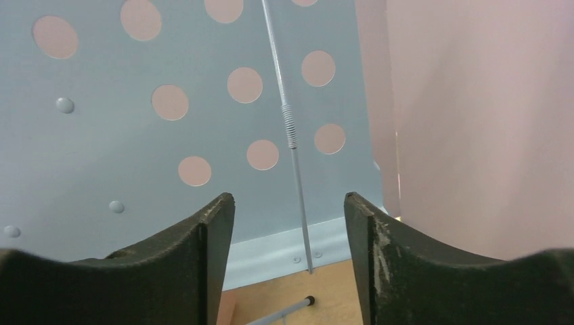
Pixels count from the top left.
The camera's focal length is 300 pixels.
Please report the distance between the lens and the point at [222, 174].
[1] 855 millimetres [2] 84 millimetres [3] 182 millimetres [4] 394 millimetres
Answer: 3
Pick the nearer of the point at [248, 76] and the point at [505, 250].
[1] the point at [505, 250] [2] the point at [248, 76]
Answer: 2
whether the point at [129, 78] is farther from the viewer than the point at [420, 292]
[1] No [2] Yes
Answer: 2
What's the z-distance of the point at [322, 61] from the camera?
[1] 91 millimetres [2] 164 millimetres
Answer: 2
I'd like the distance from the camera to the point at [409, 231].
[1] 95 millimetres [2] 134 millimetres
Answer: 1
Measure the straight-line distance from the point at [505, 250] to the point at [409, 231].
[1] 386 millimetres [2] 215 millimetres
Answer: 1
